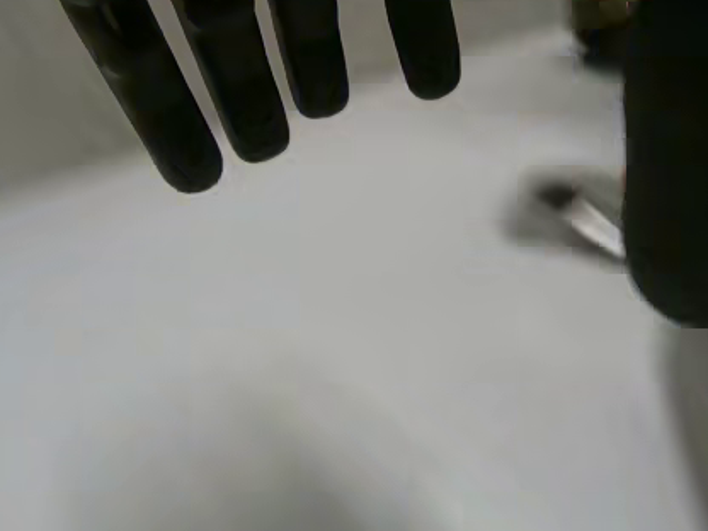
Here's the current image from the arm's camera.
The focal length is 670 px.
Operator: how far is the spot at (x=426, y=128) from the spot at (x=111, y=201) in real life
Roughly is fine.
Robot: 0.31 m
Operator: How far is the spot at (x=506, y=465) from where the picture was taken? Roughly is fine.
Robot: 0.28 m
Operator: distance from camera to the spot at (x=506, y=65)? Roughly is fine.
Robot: 0.87 m
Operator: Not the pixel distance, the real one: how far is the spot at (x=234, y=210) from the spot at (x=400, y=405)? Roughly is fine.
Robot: 0.28 m
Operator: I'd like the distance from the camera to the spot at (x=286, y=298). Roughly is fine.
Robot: 0.39 m
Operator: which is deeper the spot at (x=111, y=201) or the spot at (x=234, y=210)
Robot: The spot at (x=111, y=201)
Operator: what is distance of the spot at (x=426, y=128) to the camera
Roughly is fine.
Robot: 0.66 m
